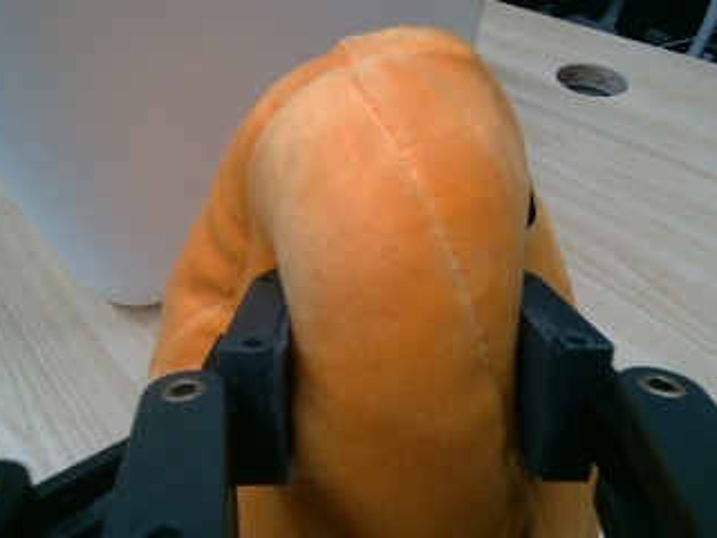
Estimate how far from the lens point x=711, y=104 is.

around 32.6 centimeters

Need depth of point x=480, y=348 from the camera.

around 7.3 centimeters

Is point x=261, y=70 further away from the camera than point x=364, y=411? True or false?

true

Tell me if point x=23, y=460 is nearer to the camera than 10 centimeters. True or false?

false

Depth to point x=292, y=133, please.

around 7.9 centimeters

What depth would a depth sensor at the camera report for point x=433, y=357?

around 7.2 centimeters

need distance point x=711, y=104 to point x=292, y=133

around 36.0 centimeters

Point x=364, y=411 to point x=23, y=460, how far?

around 16.3 centimeters

